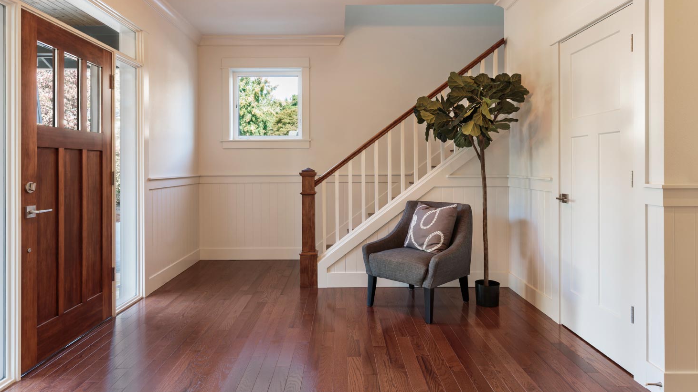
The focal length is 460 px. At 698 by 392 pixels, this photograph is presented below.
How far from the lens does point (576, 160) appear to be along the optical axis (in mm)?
3105

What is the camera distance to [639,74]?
7.75ft

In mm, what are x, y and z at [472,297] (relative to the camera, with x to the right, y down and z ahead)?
(1100, 909, 4072)

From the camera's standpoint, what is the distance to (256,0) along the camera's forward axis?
4.37 m

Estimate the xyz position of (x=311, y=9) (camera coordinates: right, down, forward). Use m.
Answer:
(-0.39, -1.90, 4.63)

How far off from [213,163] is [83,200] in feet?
8.65

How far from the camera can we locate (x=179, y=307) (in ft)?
12.2

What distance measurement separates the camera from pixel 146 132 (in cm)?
403

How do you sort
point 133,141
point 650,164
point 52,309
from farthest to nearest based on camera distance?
point 133,141
point 52,309
point 650,164

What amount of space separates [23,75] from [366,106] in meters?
3.76

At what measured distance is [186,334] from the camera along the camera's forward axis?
3126mm

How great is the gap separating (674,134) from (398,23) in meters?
3.94

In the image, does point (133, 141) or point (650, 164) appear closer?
point (650, 164)

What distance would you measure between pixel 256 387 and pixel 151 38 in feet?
10.9

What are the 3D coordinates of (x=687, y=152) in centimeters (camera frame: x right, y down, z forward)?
(165, -21, 223)

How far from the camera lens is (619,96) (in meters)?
2.61

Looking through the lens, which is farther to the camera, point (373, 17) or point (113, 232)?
point (373, 17)

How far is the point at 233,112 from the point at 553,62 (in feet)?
12.5

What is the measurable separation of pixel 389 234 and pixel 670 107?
230 centimetres

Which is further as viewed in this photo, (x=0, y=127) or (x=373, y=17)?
(x=373, y=17)

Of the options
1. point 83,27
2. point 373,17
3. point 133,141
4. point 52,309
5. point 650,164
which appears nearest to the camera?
point 650,164

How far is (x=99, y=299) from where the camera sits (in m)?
3.33

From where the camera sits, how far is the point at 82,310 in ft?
10.2
